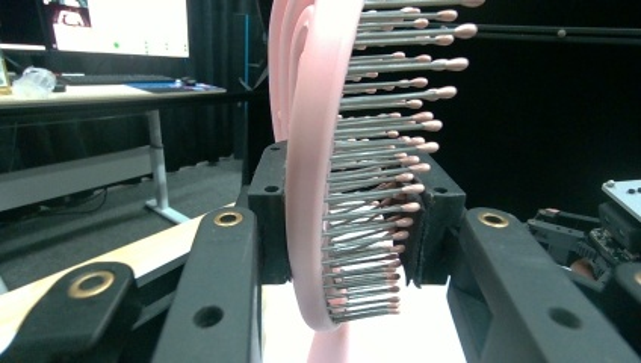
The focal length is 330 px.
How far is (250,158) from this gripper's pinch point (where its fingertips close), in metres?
1.514

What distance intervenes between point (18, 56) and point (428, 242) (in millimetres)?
1654

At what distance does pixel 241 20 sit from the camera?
92.01 inches

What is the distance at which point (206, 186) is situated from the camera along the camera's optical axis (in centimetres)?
220.4

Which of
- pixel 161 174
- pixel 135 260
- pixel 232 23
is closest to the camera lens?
pixel 135 260

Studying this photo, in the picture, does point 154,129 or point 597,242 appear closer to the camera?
point 597,242

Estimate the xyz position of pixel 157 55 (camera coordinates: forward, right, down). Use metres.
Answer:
(1.589, -0.792, -0.617)

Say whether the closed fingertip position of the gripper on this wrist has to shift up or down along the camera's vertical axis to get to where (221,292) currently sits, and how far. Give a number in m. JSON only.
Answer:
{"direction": "down", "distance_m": 0.023}

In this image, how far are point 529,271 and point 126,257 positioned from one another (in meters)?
0.503

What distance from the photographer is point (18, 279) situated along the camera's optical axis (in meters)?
1.267

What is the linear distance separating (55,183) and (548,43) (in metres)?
1.928

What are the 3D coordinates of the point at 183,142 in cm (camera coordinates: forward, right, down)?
(229.4, -95.8, -27.2)

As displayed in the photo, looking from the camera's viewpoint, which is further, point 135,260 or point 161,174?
point 161,174

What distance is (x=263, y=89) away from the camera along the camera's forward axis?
1.459m

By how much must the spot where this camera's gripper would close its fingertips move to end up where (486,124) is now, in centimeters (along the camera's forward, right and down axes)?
(96.5, 53.9, -18.3)

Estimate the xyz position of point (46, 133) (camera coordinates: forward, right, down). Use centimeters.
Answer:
(153.3, -129.3, -22.6)

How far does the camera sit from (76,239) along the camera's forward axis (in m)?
1.542

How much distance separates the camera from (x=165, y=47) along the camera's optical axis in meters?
1.606

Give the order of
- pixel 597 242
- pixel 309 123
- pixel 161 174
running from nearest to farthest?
1. pixel 309 123
2. pixel 597 242
3. pixel 161 174

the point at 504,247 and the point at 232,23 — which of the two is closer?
the point at 504,247

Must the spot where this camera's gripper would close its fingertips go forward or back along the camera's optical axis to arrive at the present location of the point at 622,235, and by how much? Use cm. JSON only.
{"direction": "forward", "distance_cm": 18.2}

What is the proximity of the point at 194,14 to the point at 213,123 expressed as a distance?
0.723 metres

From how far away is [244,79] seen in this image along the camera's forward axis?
2.462 metres

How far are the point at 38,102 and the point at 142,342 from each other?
3.648ft

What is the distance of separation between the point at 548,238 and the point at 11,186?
1.751 m

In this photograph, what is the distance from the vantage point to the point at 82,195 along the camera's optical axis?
1.824m

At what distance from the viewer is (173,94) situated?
3.905 feet
